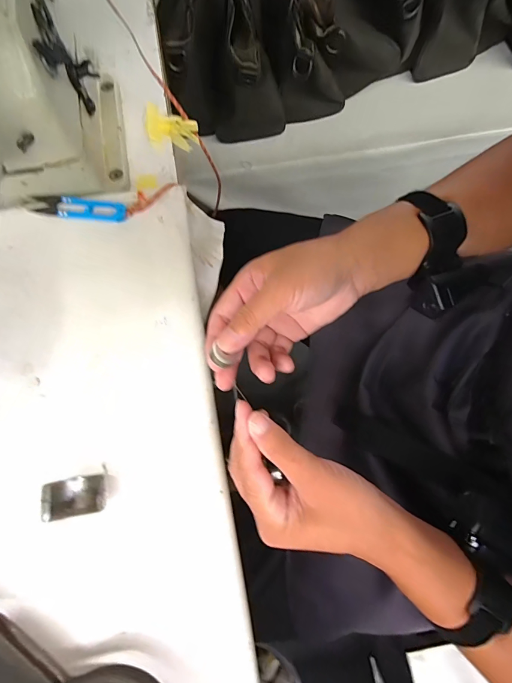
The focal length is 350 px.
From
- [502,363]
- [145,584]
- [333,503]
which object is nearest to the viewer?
[333,503]

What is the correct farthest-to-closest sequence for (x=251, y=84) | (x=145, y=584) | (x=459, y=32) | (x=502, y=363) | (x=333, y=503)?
(x=459, y=32)
(x=251, y=84)
(x=502, y=363)
(x=145, y=584)
(x=333, y=503)

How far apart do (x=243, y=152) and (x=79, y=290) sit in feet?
1.442

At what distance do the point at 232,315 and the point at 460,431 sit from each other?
0.269 metres

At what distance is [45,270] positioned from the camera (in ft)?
1.119

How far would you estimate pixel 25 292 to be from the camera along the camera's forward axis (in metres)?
0.337

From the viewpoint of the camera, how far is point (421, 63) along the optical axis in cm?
63.9

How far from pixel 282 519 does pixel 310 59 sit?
584mm

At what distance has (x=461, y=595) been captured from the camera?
0.249m

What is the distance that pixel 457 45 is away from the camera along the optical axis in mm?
615

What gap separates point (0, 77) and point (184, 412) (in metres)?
0.286

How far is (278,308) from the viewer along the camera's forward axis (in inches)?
10.33

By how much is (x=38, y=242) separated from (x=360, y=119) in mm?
592

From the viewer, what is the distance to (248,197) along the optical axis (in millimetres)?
683

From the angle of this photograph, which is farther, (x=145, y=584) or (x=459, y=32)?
(x=459, y=32)

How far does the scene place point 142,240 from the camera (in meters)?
0.341

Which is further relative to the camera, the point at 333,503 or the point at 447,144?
the point at 447,144

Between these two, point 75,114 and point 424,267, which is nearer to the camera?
point 424,267

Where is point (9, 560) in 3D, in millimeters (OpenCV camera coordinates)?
(-202, 179, 289)

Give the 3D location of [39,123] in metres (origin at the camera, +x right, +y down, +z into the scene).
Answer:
(-0.176, -0.176, 0.285)

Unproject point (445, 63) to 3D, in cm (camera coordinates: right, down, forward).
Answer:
(34.8, -51.0, 64.7)

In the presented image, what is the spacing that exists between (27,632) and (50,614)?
0.017 m

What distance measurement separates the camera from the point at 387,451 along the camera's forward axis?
0.387m
